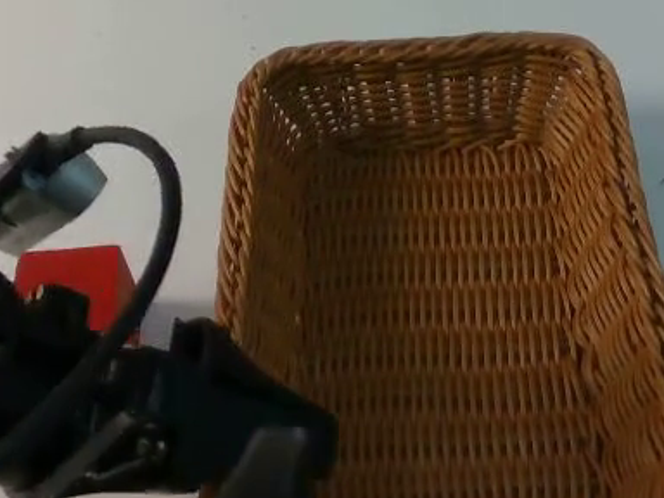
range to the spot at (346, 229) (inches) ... 22
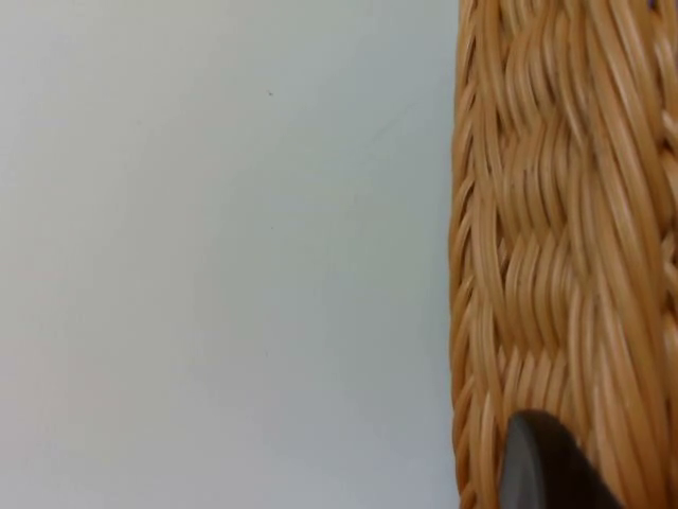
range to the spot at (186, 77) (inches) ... 12
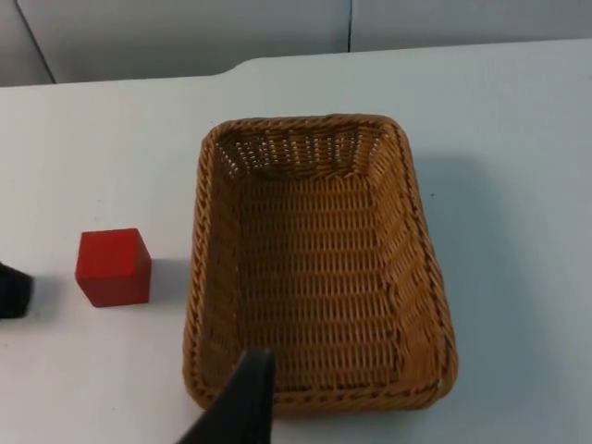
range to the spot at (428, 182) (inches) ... 23
